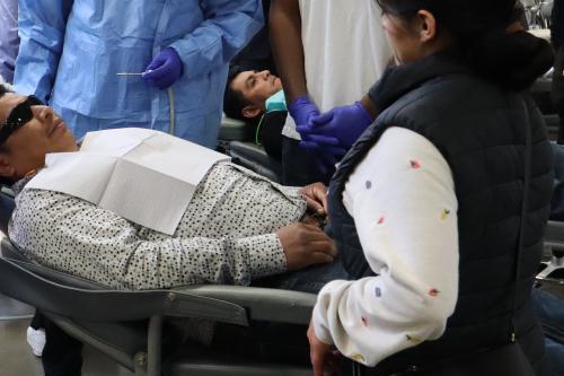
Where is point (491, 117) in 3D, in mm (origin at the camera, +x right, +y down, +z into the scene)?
(256, -88, 1299)

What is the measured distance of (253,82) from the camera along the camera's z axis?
334cm

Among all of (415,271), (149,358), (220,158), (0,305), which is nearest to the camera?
(415,271)

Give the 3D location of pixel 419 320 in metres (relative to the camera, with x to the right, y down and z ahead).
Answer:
(0.16, 0.15, 1.22)

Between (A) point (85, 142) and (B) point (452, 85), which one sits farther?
(A) point (85, 142)

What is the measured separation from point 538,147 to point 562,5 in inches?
93.7

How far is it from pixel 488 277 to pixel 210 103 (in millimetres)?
1234

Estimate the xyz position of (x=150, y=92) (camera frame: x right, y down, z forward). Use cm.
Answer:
(-30, -22, 233)

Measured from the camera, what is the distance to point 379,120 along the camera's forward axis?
1296mm

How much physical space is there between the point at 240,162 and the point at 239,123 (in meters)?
0.47

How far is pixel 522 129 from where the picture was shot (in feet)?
4.39

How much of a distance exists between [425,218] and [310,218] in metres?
0.95

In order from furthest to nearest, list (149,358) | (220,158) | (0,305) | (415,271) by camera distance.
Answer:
(0,305) → (220,158) → (149,358) → (415,271)

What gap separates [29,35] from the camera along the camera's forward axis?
94.4 inches

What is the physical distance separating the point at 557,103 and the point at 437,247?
8.37 ft

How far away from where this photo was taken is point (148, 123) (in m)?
2.35

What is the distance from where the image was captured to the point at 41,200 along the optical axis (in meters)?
1.95

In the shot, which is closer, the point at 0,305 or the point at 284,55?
the point at 284,55

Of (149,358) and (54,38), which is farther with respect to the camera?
(54,38)

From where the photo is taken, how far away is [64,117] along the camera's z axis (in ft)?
7.73

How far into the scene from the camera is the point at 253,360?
1853 mm

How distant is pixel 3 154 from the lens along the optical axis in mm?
2078

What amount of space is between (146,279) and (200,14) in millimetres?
803
